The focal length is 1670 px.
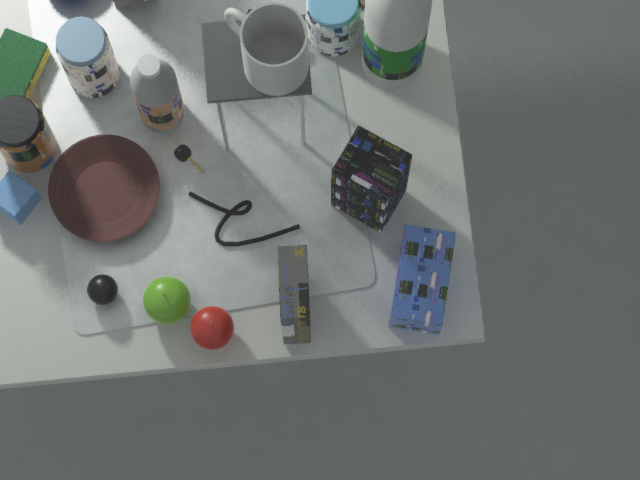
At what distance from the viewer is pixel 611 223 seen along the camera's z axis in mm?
3308

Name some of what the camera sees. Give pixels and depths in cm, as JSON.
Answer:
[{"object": "box", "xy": [370, 178], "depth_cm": 218.3}, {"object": "plate", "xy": [104, 188], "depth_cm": 236.1}]

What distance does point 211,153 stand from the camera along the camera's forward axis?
237.7cm

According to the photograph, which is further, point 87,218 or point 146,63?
point 87,218

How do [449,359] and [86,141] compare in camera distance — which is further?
[449,359]

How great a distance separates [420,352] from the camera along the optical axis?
3.247 m

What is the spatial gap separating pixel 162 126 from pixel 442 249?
434 mm

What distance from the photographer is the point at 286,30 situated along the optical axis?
2128 mm

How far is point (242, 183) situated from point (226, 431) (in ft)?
3.148

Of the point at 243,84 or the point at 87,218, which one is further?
the point at 87,218

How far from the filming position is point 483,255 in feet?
10.804

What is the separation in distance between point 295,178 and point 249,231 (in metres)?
0.101

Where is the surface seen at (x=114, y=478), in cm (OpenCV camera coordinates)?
(-39.3, 45.7, 319.0)

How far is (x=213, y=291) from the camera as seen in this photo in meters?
2.329

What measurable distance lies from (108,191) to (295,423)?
986 mm

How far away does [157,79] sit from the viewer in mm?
2218

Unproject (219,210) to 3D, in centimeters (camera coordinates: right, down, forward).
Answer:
(-14.2, -4.2, 235.2)

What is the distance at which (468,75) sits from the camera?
338.3 centimetres
